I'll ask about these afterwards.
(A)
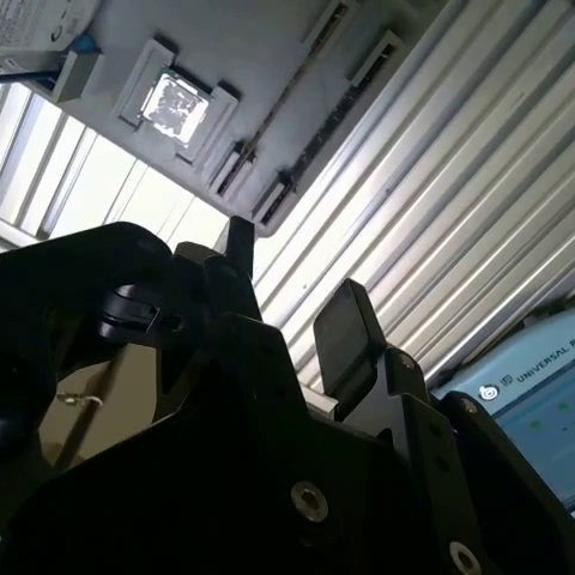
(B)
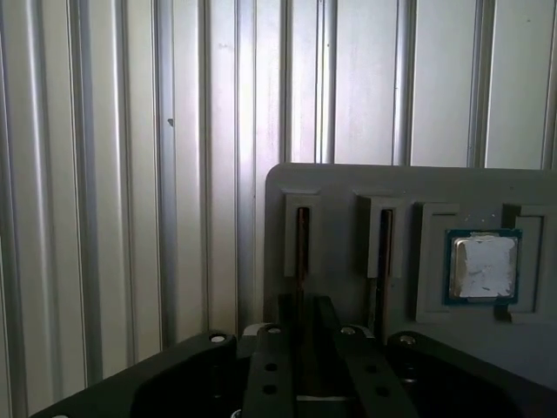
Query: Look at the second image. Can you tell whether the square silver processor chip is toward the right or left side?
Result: Right
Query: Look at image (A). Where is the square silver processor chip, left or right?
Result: Left
